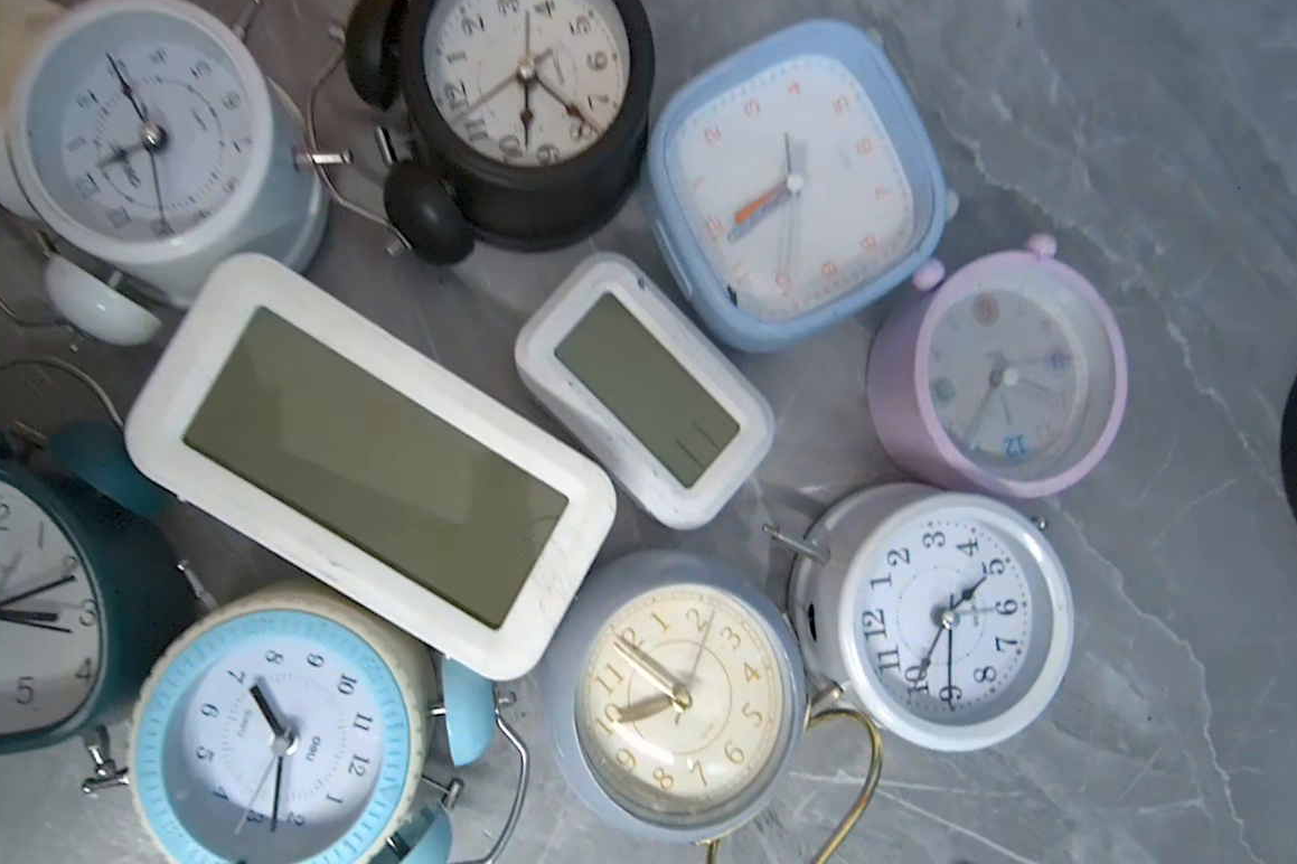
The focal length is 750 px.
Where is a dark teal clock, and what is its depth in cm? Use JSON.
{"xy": [29, 536], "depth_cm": 22.1}
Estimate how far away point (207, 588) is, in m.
0.268
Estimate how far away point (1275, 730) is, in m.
0.317
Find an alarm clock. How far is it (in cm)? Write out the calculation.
Pixel: (798, 196)
Endpoints: (663, 251), (919, 118)
Apparent span = √((919 − 663)² + (251 − 118)²) = 288 px
True span ≈ 9.7 cm
Depth = focal length × true span ÷ apparent span = 750 × 9.7 ÷ 288 = 25.3 cm
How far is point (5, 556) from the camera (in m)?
0.219
